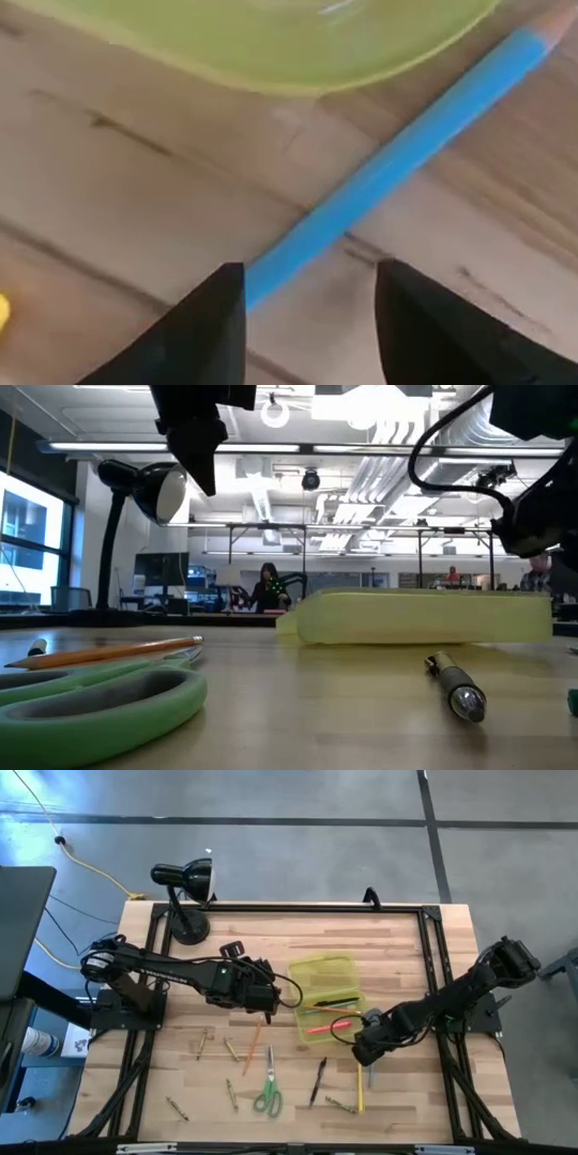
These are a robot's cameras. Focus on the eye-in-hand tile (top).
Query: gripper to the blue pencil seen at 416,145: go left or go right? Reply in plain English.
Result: I'd say right.
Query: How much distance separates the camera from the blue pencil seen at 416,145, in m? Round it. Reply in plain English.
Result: Approximately 0.11 m.
